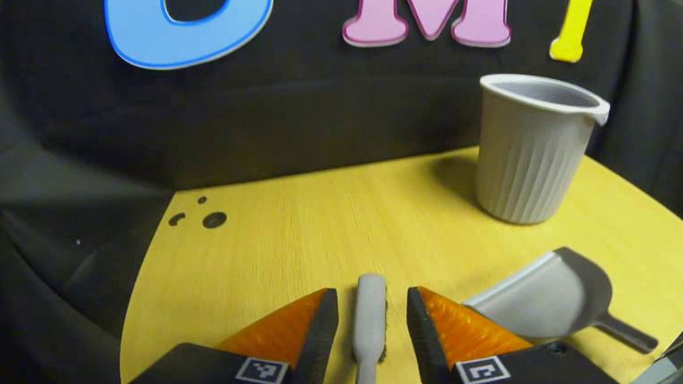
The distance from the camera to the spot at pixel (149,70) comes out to 34.4 cm.
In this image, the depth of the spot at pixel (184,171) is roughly 50.9 cm.
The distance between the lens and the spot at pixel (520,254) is 38.5 cm.
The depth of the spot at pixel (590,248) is 35.4 cm.
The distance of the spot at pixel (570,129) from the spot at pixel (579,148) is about 5.3 cm.
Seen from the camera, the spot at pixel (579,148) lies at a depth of 30.6 cm.
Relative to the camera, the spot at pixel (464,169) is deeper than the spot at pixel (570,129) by 32.2 cm.
